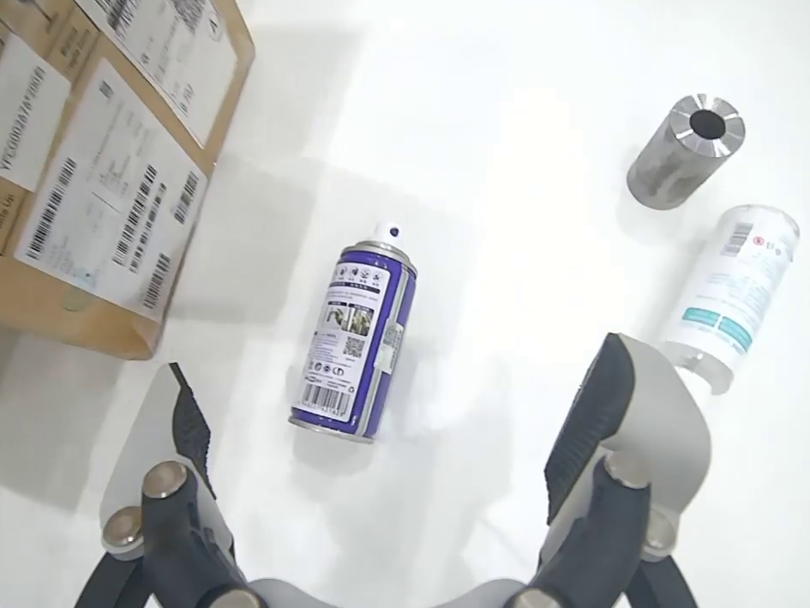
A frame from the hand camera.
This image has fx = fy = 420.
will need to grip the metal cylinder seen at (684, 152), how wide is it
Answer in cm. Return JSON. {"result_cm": 3.6}
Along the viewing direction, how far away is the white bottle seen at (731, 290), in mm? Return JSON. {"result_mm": 195}
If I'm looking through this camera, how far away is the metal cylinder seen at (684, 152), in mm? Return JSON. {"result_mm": 201}
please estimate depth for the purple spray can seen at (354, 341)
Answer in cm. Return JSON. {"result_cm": 19.6}
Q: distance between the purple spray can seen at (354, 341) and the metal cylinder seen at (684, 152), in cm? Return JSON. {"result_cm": 19.0}
